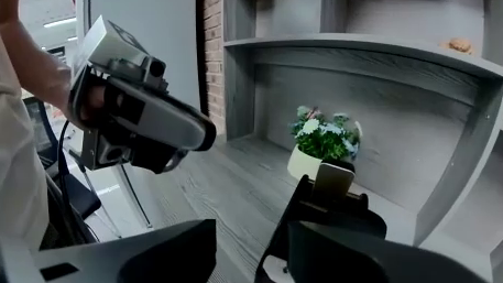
**For my lab report, what is the width of the light flat remote control @ 334,181?**
~42 mm

**What depth does the camera see the light flat remote control @ 334,181 at?**
~180 mm

